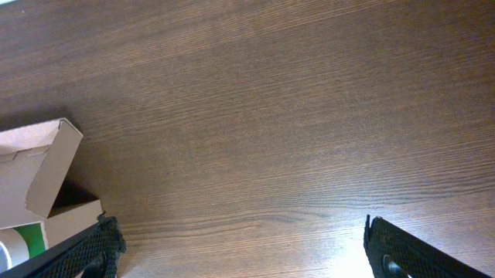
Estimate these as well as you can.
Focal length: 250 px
the box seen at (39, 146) L-R distance from jaws (inches; count right as positive)	-12.8
fingertip plane to the box (inches)	10.8
